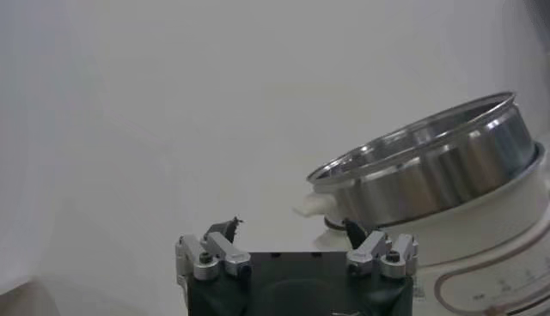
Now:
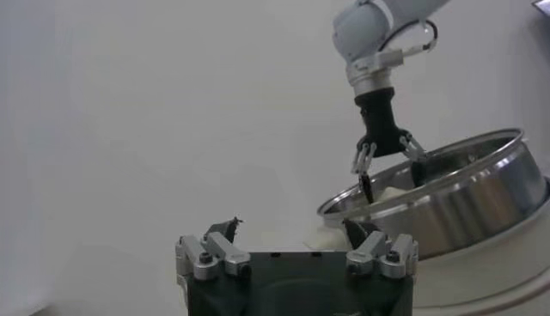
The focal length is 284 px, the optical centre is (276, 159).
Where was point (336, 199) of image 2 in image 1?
[326, 167]
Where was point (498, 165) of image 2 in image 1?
[488, 126]
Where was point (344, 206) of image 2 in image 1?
[334, 172]
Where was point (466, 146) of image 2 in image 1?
[456, 114]
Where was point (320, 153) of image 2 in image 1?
[310, 124]
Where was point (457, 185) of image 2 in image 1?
[446, 147]
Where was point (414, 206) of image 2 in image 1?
[404, 168]
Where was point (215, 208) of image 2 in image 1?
[204, 179]
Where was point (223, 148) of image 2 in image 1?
[212, 118]
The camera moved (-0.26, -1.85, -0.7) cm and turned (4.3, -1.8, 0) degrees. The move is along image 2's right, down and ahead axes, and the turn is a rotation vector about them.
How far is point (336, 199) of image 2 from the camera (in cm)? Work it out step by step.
In image 1: (326, 167)
Lens distortion: small
Corrected for the turn = (326, 167) rotated by (-4.3, 1.8, 0) degrees = (336, 189)
Shift in y = 189 - 199 = -10 px
Pixels from centre = 189 - 159 = 30 px
Depth = (focal length * move down - pixels from centre * move ahead) / shift = (284 * (-1.85) - 30 * (-0.7)) / (-10) = (-525.4 - (-21)) / (-10) = -504.4 / (-10) = 50.4 cm
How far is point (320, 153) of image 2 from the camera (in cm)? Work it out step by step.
In image 1: (310, 124)
Lens distortion: small
Corrected for the turn = (310, 124) rotated by (-4.3, 1.8, 0) degrees = (319, 145)
Shift in y = 145 - 153 = -8 px, too small to triangulate
Depth ~ 70.8 cm
